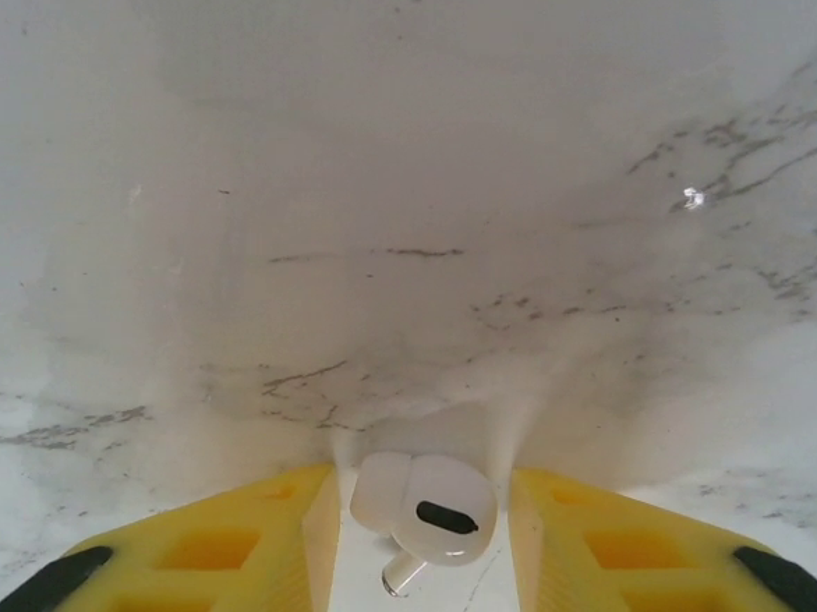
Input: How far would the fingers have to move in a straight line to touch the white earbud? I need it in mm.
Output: 9 mm
